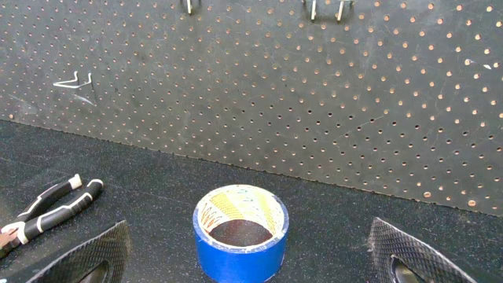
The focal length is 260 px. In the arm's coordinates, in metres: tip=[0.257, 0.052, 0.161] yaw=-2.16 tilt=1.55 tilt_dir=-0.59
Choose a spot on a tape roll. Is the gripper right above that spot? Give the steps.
Tape roll: pixel (240, 231)
Going straight down, the gripper lands: below the picture
Error right in the picture ~ -0.006 m
Error up in the picture ~ 0.138 m
Picture right, in the arm's axes = (cos(yaw), sin(yaw)) = (cos(-2.16), sin(-2.16)) = (-0.556, -0.831)
Picture up, in the arm's axes = (-sin(yaw), cos(yaw)) = (0.831, -0.556)
Move = error right * picture right + error up * picture up = -0.006 * (-0.556, -0.831) + 0.138 * (0.831, -0.556) = (0.118, -0.072) m
New position = tip + move = (0.257, 0.052) + (0.118, -0.072) = (0.375, -0.020) m
Distance to move = sqrt(0.118**2 + (-0.072)**2) = 0.138 m
Lined up (within 0.02 m)? 0.138 >= 0.02, so no
